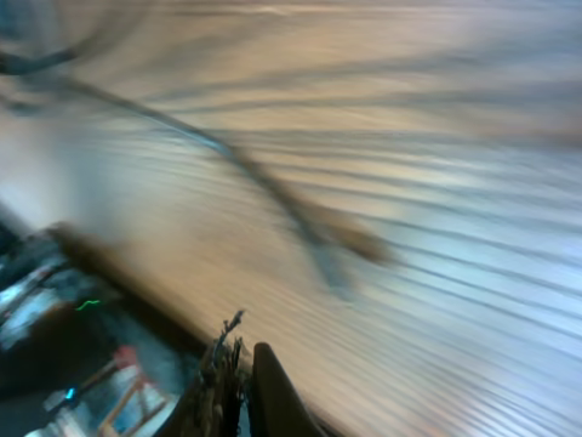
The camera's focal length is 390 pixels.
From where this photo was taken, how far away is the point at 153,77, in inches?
6.7 inches
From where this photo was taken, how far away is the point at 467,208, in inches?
4.6 inches
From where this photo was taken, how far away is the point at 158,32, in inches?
6.1 inches
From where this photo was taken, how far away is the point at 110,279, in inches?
12.4 inches
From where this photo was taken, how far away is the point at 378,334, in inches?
6.3 inches
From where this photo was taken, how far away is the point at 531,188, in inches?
4.1 inches
